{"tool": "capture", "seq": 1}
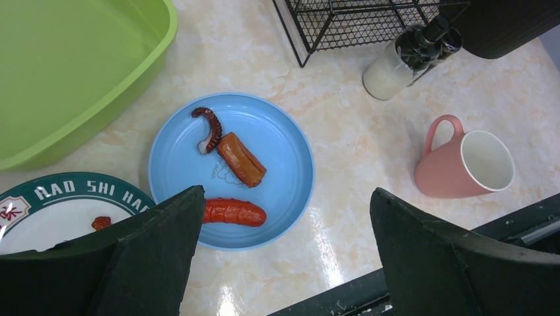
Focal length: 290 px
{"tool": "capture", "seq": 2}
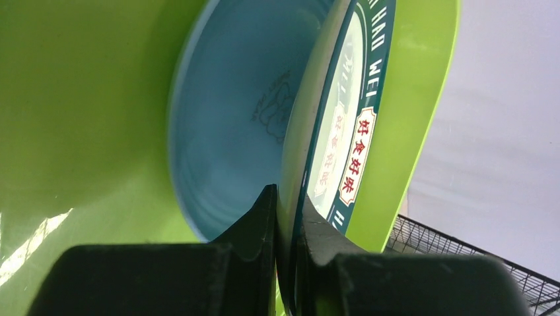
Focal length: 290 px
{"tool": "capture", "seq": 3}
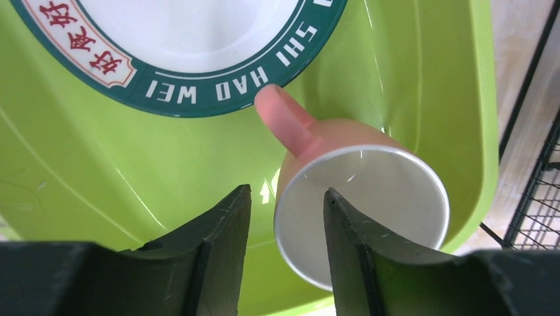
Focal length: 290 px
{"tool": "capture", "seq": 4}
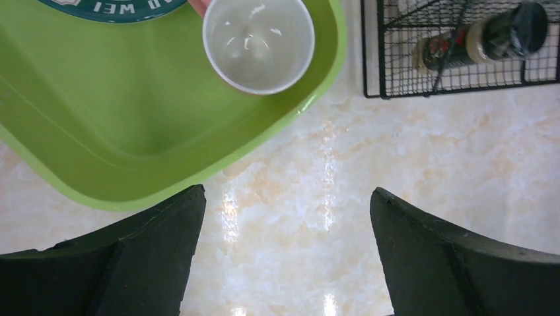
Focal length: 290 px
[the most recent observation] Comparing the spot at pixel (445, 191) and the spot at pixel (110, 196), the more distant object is the spot at pixel (445, 191).
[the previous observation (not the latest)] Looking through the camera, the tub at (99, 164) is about 23 cm away.
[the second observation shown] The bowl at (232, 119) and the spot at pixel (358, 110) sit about 11 cm from each other.
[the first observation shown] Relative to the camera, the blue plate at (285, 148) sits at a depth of 39 cm.
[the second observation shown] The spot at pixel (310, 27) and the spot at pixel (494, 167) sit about 43 cm from each other.
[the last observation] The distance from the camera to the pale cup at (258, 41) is 30 cm.
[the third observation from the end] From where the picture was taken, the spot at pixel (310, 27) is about 18 cm away.
